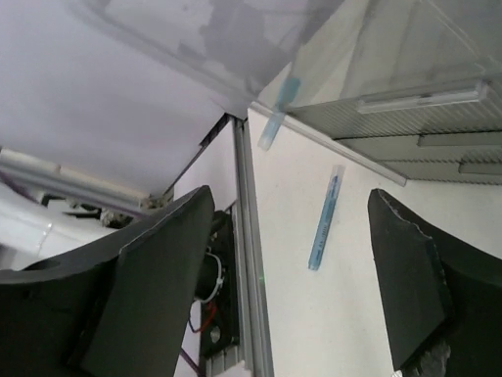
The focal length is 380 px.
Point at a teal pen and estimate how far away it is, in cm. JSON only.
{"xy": [338, 170], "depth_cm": 44.9}
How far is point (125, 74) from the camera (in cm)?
63.8
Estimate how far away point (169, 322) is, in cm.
10.4
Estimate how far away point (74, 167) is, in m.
0.758
